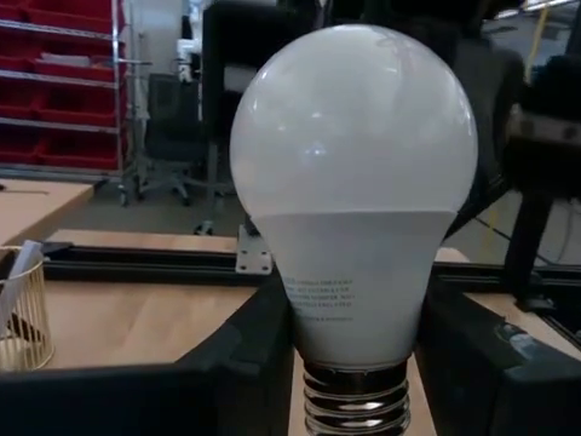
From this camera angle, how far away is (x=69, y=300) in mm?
497

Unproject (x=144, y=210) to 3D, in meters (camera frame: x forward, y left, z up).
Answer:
(3.120, 1.126, 0.060)

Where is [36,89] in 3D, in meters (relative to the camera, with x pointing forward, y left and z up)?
(3.038, 1.883, 0.960)

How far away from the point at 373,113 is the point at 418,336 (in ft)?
0.170

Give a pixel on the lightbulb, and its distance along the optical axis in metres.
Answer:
(350, 182), 0.075 metres

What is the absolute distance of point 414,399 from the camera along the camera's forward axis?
37.7 centimetres

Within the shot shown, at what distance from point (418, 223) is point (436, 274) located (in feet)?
1.941

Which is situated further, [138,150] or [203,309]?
[138,150]

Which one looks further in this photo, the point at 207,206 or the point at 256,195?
the point at 207,206

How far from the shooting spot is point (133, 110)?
131.72 inches

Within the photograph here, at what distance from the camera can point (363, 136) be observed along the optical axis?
0.074 metres

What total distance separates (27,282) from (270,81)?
376 mm

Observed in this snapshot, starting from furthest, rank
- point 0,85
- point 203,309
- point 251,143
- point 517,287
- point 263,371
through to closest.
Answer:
point 0,85 → point 517,287 → point 203,309 → point 251,143 → point 263,371

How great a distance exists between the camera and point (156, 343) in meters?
0.433

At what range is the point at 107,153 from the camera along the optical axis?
3251mm

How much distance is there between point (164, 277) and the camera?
55.3cm

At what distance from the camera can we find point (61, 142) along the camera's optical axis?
10.458 feet

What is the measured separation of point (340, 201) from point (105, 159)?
352.1 cm
